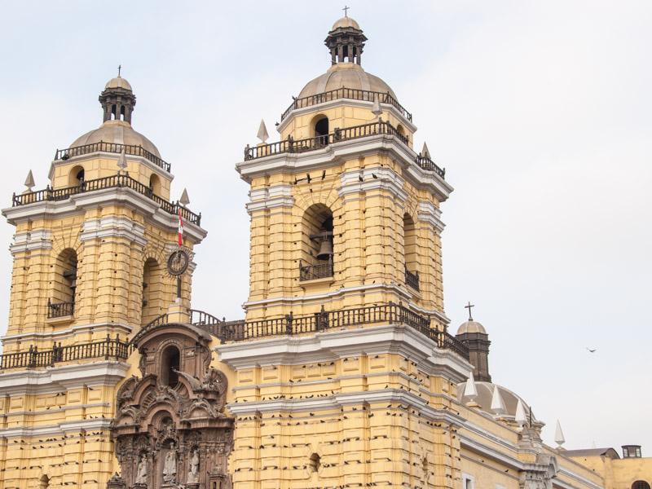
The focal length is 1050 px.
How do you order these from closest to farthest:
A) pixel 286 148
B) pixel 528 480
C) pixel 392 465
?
pixel 392 465, pixel 286 148, pixel 528 480

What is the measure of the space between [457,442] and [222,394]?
8265mm

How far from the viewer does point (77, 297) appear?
40211 millimetres

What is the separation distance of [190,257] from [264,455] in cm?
1202

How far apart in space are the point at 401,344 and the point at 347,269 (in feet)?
11.4

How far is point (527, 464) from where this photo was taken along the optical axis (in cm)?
4641

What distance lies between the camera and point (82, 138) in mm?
43362

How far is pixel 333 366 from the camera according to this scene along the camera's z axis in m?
34.2

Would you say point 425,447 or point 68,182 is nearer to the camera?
point 425,447

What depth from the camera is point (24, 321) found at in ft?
134

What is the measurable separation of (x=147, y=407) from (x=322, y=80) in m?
13.6

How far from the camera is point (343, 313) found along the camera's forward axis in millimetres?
34196

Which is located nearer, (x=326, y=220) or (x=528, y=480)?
(x=326, y=220)

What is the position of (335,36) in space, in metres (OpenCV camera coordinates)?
(0.36, -8.06, 40.60)

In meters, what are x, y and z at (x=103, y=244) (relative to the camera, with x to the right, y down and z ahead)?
(-8.51, 0.02, 39.97)

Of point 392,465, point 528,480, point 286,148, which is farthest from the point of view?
point 528,480

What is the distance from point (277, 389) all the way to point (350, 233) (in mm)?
5740

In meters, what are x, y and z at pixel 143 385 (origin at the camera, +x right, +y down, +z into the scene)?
(-6.49, 5.04, 37.31)

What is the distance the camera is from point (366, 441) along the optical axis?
3255 cm

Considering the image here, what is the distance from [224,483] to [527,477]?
682 inches

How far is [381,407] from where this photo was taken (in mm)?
32458

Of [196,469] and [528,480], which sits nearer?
[196,469]

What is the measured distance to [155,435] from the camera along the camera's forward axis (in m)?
36.7
